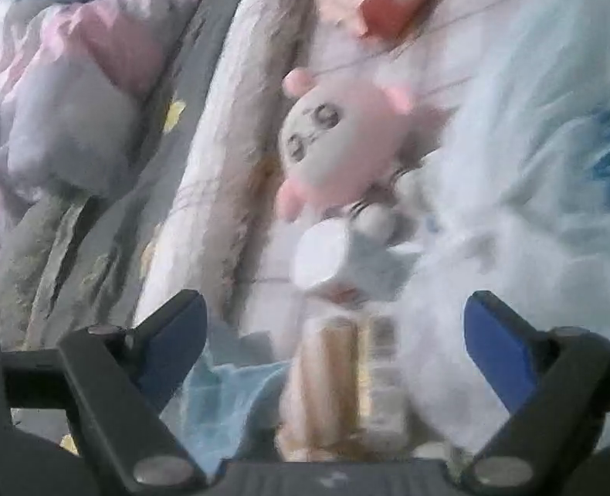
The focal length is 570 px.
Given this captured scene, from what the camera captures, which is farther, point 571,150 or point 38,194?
point 38,194

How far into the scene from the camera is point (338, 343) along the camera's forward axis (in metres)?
0.31

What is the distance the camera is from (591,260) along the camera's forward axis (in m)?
0.17

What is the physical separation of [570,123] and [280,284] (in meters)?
0.30

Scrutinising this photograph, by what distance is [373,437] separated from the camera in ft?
0.94

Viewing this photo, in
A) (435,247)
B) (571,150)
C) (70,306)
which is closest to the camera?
(571,150)

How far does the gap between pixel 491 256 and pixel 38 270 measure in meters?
0.71

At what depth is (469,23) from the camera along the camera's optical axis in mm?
435

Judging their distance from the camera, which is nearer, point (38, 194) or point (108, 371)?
point (108, 371)

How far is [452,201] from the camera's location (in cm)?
24.9

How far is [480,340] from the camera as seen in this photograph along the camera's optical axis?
4.65 inches

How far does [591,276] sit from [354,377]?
0.539ft

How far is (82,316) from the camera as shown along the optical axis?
25.60 inches

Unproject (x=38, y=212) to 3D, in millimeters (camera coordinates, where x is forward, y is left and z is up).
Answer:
(825, 410, 45)

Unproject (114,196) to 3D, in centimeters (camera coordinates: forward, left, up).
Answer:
(76.9, 26.4, 6.7)

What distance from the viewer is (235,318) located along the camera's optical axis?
486 millimetres

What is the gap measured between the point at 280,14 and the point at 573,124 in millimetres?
476
